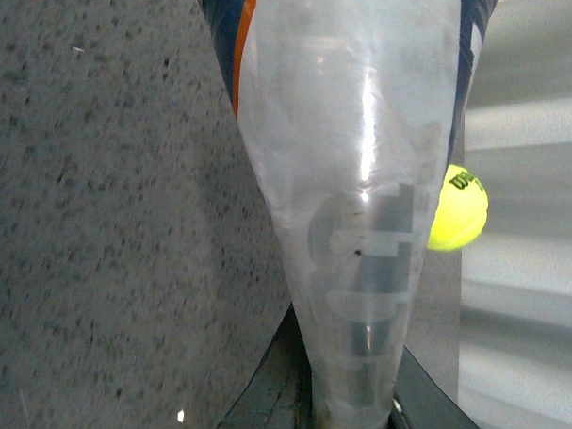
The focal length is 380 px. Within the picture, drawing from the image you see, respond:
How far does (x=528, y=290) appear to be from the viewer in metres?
0.411

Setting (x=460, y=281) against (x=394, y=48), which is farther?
(x=460, y=281)

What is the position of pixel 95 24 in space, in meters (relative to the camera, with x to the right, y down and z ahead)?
(-0.066, -0.066, 0.129)

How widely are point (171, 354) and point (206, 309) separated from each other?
0.91 inches

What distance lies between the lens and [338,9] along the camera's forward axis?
60mm

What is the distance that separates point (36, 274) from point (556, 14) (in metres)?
0.479

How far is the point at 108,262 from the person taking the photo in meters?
0.134

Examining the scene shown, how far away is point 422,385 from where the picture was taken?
0.067 meters

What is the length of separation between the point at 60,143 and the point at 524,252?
45.9 centimetres

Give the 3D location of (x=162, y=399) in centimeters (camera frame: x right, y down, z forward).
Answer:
(-5.0, 7.5, 15.1)

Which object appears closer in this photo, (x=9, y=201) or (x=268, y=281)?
(x=9, y=201)

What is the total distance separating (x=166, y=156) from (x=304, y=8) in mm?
103

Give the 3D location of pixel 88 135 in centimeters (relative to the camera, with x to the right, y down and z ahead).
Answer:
(-6.7, -2.7, 12.7)

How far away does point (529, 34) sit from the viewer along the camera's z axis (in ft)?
1.290

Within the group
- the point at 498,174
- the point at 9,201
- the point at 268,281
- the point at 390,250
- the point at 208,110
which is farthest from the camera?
the point at 498,174

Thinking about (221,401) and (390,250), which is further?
(221,401)

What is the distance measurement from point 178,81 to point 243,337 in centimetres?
12.1

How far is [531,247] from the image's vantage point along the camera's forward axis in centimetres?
41.7

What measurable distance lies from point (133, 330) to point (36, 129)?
0.078 meters

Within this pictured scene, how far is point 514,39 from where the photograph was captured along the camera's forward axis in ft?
1.324

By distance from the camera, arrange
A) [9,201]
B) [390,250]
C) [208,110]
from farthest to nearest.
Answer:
[208,110]
[9,201]
[390,250]

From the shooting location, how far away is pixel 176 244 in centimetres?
15.5

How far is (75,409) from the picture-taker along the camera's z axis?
5.00 inches
